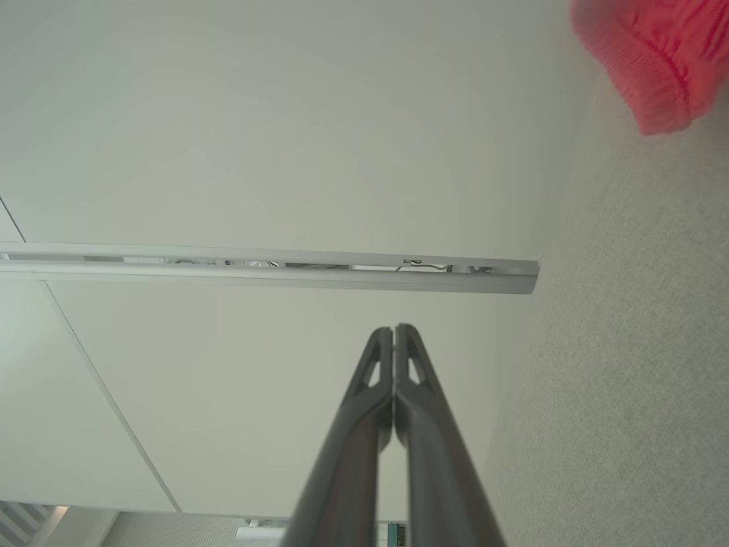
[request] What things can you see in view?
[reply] I can see a pinkish-red gathered fabric item, a pale panelled wall with a long metal rail, a grey speckled surface and my gripper's fingers.
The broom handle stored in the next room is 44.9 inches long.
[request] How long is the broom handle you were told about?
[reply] The broom handle is 44.9 inches long.
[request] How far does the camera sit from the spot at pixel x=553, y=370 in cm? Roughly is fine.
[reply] about 34 cm
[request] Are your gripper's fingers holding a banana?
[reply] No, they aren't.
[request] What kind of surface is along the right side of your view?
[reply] A grey, finely speckled surface
